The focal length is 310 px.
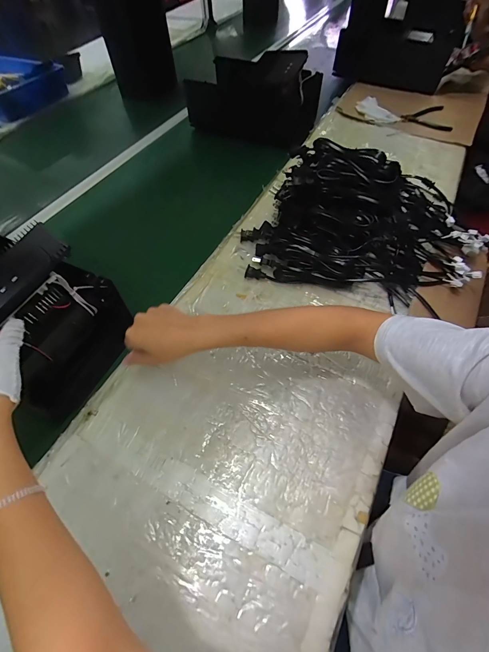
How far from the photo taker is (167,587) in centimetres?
35.7

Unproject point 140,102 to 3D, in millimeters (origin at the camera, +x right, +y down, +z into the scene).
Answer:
(-377, -808, 1112)

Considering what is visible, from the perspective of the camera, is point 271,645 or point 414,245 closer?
point 271,645

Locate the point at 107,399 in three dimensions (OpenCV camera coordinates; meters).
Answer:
(-0.212, 0.113, 0.476)

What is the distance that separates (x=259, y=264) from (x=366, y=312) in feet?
0.82

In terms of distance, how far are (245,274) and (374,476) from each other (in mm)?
397

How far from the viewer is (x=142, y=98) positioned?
1103 millimetres

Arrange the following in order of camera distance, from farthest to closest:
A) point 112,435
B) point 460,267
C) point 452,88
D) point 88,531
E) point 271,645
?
point 452,88 > point 460,267 > point 112,435 > point 88,531 > point 271,645

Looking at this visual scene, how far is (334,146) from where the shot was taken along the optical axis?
22.84 inches

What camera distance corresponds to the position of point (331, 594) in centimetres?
35.3

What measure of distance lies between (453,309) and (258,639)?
2.101 ft

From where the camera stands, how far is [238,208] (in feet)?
3.57

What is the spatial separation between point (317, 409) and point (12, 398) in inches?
15.16

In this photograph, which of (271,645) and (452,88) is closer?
(271,645)

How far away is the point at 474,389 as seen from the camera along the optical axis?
0.28m

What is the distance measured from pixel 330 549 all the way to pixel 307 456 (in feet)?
0.35

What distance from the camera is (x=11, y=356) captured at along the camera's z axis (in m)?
0.34

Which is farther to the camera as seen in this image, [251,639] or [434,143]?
[434,143]

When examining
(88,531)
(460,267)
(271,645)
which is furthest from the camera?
(460,267)

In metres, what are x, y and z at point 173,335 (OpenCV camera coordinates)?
(-0.092, 0.012, 0.398)

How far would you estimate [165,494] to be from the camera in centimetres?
40.8

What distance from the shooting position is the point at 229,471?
0.42 meters

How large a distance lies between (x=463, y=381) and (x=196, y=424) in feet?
1.11
